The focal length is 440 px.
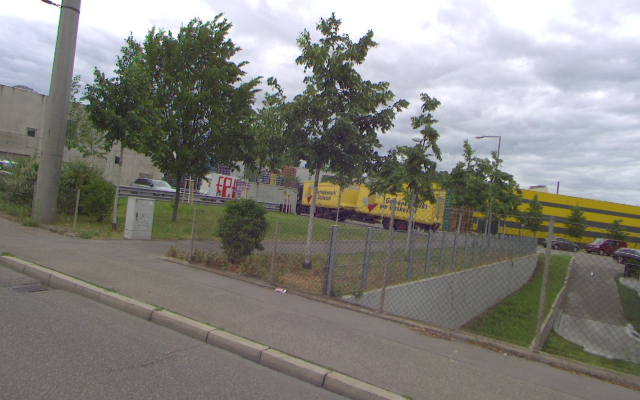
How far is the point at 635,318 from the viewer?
78.8 ft

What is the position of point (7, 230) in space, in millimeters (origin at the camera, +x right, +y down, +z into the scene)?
(-7186, 678, 10289)

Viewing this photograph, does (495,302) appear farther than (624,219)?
No

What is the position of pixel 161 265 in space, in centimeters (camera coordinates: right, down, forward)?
(-292, 116, 822)

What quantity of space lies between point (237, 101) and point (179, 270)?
12.7 m

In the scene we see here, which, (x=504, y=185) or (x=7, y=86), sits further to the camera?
(x=7, y=86)

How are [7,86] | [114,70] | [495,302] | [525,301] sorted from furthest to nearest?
[7,86] > [525,301] > [495,302] > [114,70]

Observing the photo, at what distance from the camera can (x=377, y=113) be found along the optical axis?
374 inches

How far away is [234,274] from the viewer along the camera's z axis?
7801 millimetres

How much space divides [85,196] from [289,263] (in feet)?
27.2

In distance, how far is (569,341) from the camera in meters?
18.1

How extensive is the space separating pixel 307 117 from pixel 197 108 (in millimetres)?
10216

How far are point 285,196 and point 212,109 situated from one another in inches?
875

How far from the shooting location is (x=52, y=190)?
42.8 feet

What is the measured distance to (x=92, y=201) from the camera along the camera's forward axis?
14.4 m

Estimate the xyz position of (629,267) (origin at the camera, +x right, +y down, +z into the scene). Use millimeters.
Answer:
(22985, 4797, 32601)

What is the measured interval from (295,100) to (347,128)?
1099mm

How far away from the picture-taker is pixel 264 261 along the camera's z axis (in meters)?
9.61

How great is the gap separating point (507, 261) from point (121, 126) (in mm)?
17031

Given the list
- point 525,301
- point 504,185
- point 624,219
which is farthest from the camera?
point 624,219

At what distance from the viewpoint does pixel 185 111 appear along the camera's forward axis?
17.2 metres

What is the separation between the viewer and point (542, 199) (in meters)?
64.2

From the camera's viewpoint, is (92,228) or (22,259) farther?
(92,228)
